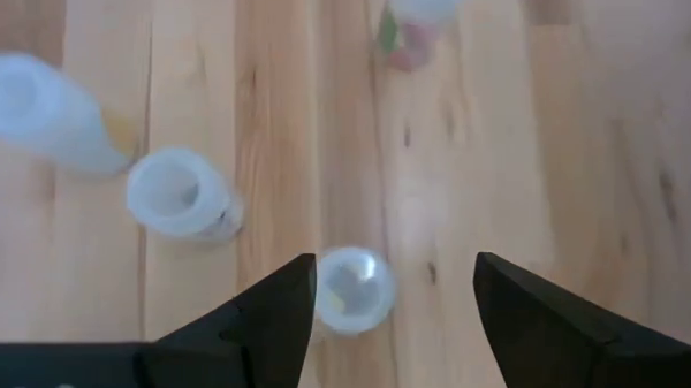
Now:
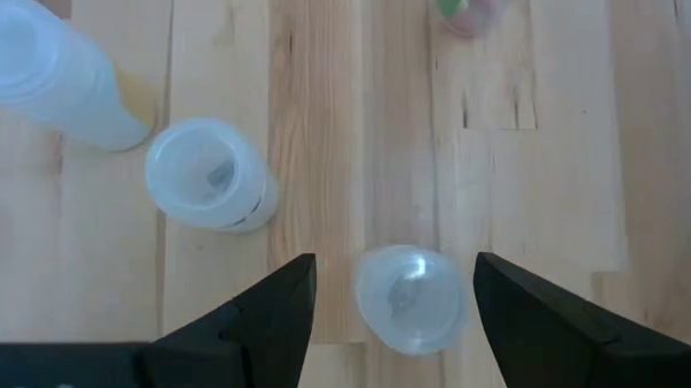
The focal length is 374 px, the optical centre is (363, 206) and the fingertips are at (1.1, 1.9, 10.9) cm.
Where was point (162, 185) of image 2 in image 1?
[141, 203]
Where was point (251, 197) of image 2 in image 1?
[216, 211]
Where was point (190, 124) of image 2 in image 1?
[164, 153]
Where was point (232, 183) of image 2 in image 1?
[197, 201]
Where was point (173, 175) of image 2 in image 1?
[150, 194]
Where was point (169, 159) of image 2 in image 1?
[148, 182]
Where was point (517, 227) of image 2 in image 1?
[455, 228]
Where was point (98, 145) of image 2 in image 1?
[87, 171]
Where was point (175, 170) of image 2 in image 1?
[152, 191]
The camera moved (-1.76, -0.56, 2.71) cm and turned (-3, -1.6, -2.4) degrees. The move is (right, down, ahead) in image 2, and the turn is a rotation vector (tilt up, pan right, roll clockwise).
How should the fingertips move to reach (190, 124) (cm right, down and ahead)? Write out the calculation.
In image 1: (164, 153)
Lens distortion: small, but the parallax is too slight for a reliable depth
Estimated depth ≈ 10.7 cm
Right of the camera = (x − centre x) × depth ÷ focal length = (190 − 363) × 10.7 ÷ 374 = -4.9 cm
Down from the camera = (y − centre y) × depth ÷ focal length = (124 − 206) × 10.7 ÷ 374 = -2.3 cm
Offset = (right, down, depth) − fingertips = (-4.9, -2.3, 10.7) − (1.1, 1.9, 10.9) = (-6.0, -4.2, -0.2) cm
Between the fingers? no
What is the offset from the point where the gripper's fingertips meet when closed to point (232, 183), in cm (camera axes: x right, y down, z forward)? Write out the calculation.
In image 1: (197, 201)
Lens distortion: small
Corrected for the turn = (197, 201) rotated by (3, 1.6, 2.4) degrees = (210, 175)
Parallax in x = 210 − 232 = -22 px
Pixels from centre = 210 − 363 = -153 px
Depth = (focal length × move right − pixels from centre × move ahead) ÷ parallax = (374 × (-1.76) − (-153) × 2.71) ÷ (-22) = (-658.24 − (-414.63)) ÷ (-22) = -243.61 ÷ (-22) = 11.1 cm
Right of the camera = (x − centre x) × depth ÷ focal length = (232 − 363) × 11.1 ÷ 374 = -3.9 cm
Down from the camera = (y − centre y) × depth ÷ focal length = (183 − 206) × 11.1 ÷ 374 = -0.7 cm
Offset = (right, down, depth) − fingertips = (-3.9, -0.7, 11.1) − (1.1, 1.9, 10.9) = (-5.0, -2.6, 0.2) cm
Between the fingers? no
